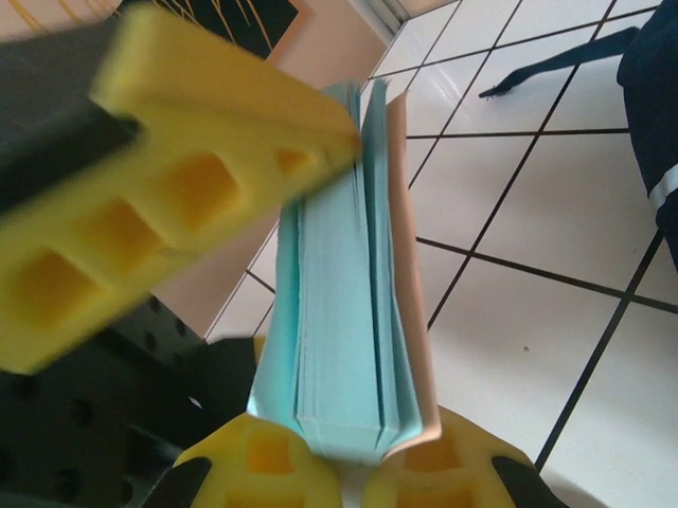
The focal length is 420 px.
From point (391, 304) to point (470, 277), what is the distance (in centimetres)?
22.6

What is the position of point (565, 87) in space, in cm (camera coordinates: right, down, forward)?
(16.3, -12.3, 29.8)

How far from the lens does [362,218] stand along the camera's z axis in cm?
6.7

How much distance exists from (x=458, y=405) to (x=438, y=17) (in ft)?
1.51

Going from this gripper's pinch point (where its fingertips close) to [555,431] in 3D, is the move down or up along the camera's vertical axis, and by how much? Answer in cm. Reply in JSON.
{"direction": "down", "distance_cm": 4.6}

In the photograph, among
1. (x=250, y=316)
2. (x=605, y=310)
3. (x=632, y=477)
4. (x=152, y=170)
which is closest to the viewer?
(x=152, y=170)

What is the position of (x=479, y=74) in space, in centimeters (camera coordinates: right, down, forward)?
(12.9, -16.9, 38.1)

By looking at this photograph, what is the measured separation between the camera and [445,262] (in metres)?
0.30

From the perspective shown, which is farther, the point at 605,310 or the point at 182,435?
the point at 605,310

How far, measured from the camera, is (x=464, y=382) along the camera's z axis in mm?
239

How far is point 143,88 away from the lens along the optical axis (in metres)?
0.04

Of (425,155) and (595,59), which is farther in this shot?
(425,155)

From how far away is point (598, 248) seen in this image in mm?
223

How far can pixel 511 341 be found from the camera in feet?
0.76

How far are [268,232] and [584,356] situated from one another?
40.8cm

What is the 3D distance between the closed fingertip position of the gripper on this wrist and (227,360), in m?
0.08

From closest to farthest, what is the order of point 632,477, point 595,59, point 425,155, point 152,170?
1. point 152,170
2. point 632,477
3. point 595,59
4. point 425,155

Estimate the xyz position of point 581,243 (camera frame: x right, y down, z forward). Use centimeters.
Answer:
(13.5, -0.8, 23.1)

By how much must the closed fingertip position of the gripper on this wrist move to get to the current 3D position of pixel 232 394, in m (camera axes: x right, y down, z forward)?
(-0.040, 0.014, 0.056)

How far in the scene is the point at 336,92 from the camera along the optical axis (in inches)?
2.88

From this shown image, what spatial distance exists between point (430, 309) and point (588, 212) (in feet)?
0.36

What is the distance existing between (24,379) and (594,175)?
279 millimetres

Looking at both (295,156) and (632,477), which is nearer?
(295,156)

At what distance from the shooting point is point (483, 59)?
0.39m

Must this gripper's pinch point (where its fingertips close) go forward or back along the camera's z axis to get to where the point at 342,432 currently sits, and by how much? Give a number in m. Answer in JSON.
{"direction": "back", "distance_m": 0.035}

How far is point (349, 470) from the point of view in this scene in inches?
2.54

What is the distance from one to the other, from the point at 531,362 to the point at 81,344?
20.4 cm
